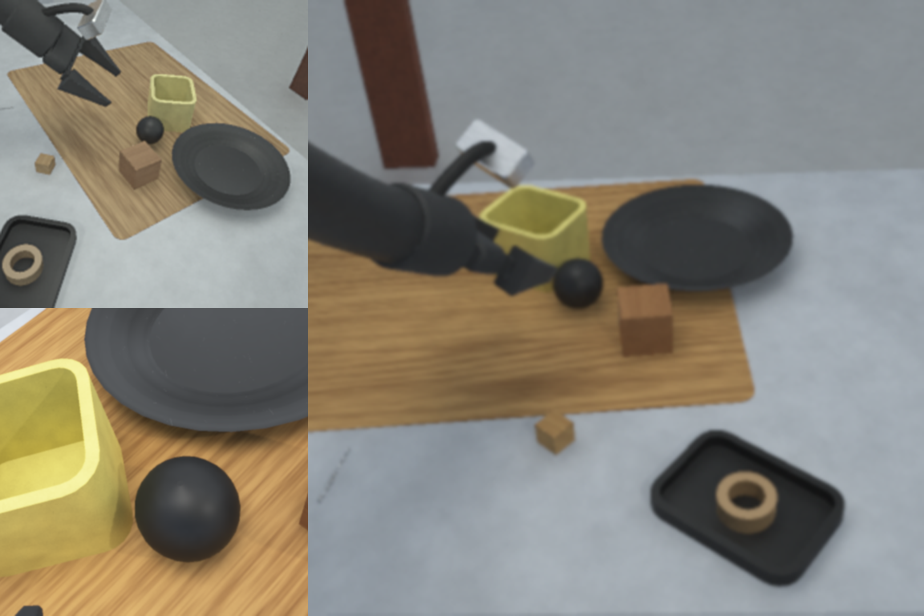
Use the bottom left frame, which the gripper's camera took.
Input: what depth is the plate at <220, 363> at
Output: about 0.305 meters
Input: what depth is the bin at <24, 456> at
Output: about 0.293 meters
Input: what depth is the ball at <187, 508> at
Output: about 0.193 meters
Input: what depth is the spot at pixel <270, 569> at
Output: about 0.225 meters
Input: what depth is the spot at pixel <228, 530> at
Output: about 0.202 meters
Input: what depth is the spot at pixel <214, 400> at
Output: about 0.284 meters
